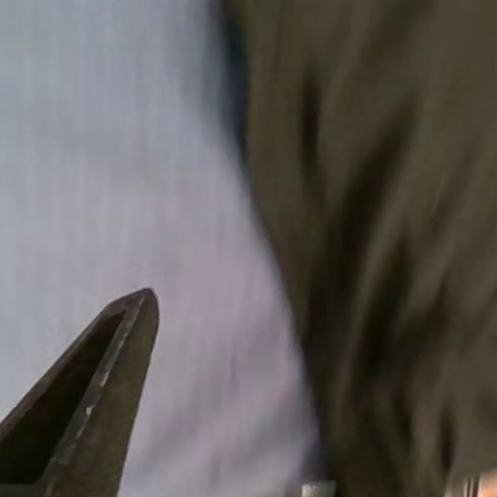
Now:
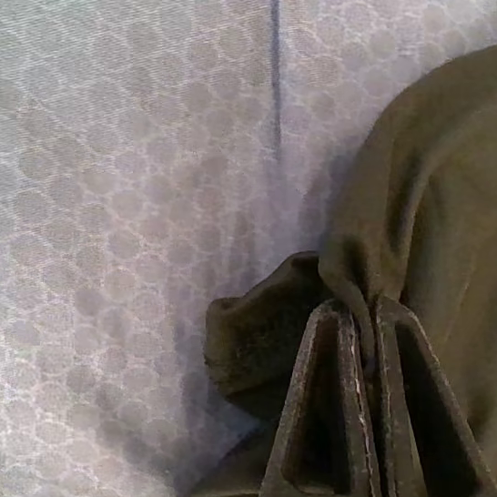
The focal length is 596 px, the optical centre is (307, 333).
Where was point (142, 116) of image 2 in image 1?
out of view
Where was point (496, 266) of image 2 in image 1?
[487, 35]
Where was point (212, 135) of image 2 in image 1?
out of view
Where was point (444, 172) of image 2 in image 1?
out of view
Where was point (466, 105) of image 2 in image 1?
out of view
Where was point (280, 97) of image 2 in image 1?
out of view
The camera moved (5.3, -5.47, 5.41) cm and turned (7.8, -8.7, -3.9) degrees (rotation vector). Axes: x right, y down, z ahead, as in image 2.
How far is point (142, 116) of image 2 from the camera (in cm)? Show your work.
Same point in image 1: out of view, so can't triangulate
Estimated depth: about 13.0 cm
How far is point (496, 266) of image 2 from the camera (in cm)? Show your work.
Same point in image 1: (487, 35)
Lens distortion: small
With the camera's turn undone = (487, 35) rotated by (-7.8, 8.7, 3.9) degrees = (596, 132)
Disparity in y = 132 - 266 = -134 px
Pixels from centre = 132 - 333 = -201 px
Depth = (focal length * move down - pixels from centre * move ahead) / disparity = (596 * (-5.47) - (-201) * 5.41) / (-134) = (-3260.12 - (-1087.41)) / (-134) = -2172.71 / (-134) = 16.2 cm
